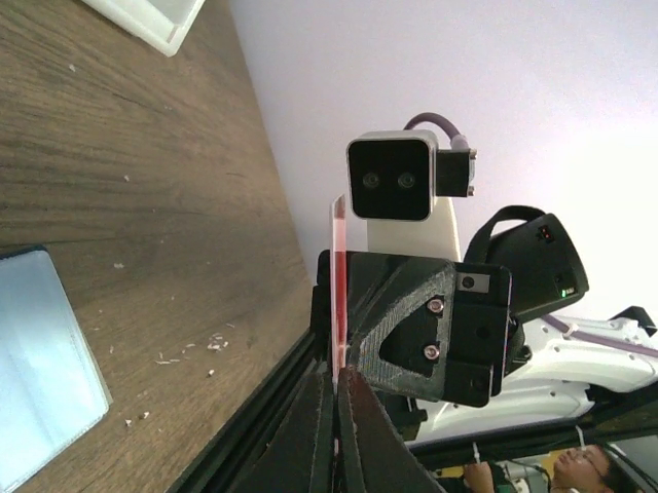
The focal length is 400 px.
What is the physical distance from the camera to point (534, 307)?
261mm

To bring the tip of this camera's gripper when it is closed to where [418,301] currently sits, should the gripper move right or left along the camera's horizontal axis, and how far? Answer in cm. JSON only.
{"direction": "right", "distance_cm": 3.4}

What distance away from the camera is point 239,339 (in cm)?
42.8

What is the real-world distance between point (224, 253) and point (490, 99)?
561 mm

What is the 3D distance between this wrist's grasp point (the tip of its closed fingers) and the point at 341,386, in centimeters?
1.4

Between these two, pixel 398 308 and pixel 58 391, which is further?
pixel 58 391

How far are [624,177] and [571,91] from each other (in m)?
0.173

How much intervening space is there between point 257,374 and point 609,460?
74.9 cm

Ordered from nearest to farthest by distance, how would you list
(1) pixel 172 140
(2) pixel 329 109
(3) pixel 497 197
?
(1) pixel 172 140 < (3) pixel 497 197 < (2) pixel 329 109

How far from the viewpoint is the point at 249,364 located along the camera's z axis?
0.436 meters

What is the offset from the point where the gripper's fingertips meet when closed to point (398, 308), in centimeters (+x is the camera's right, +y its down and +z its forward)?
(2.5, -1.2, 6.1)

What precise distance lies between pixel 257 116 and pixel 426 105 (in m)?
0.311

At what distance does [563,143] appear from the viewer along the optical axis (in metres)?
0.700

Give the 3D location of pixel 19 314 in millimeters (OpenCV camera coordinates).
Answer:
(-148, 31, 188)

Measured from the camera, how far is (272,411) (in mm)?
455

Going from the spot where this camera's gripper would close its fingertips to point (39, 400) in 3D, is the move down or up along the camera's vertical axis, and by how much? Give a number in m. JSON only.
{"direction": "down", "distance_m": 0.037}

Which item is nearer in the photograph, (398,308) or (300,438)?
(300,438)

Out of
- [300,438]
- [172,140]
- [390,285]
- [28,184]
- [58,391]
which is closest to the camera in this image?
[300,438]

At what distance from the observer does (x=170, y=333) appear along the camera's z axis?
0.320 metres

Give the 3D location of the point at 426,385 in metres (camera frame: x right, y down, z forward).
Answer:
(0.039, 0.057, 0.169)

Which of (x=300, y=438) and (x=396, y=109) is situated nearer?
(x=300, y=438)

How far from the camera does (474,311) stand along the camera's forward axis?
19.2 cm

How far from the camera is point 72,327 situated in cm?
20.9

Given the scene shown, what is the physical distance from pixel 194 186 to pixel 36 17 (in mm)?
186

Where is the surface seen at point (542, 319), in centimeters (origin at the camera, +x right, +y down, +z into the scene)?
(18.8, 6.3, 35.9)

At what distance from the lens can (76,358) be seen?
0.209 meters

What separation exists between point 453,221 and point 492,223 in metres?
0.095
